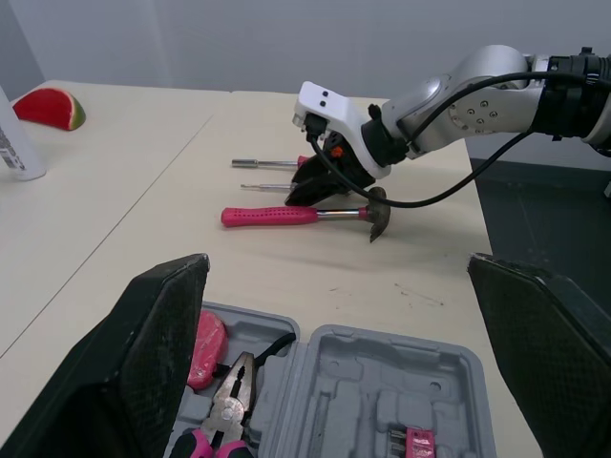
Question: Need to know the nearer one: the pink-handled hammer seen at <287, 216> or point <142, 311>.
Answer: Point <142, 311>, it seems.

Question: Depth estimate for point <9, 402>, please.
Answer: The depth is 10.4 in.

Question: What depth does the camera see point <30, 34> at?
Answer: It's roughly 35.3 in from the lens.

Question: How far back from the lens is point <17, 312>?
Answer: That's 12.7 in.

Question: Of point <84, 274> and point <502, 342>, which sits deeper in the scene?
Answer: Point <84, 274>, it's more distant.

Question: depth of point <333, 293>
Answer: Roughly 13.0 in.

